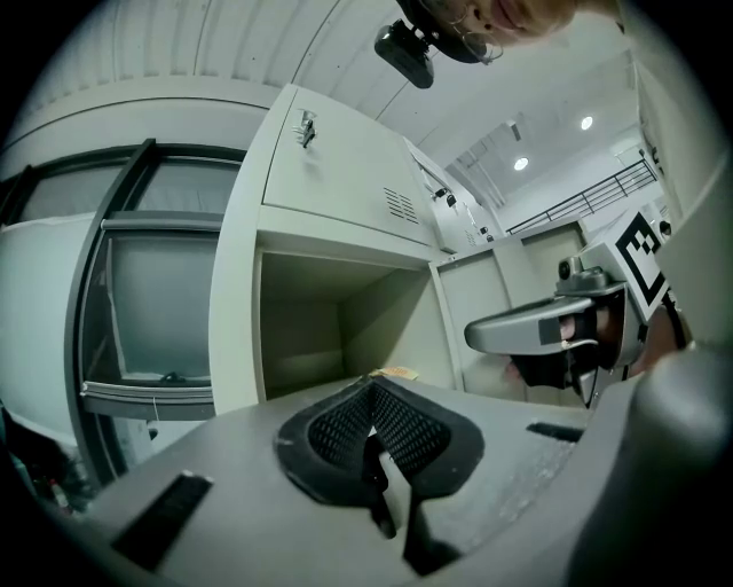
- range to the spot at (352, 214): 200mm
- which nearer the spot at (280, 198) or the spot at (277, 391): The spot at (280, 198)
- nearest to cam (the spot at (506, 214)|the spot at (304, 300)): The spot at (304, 300)
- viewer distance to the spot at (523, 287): 188mm
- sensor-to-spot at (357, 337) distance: 481mm
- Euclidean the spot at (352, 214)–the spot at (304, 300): 368mm
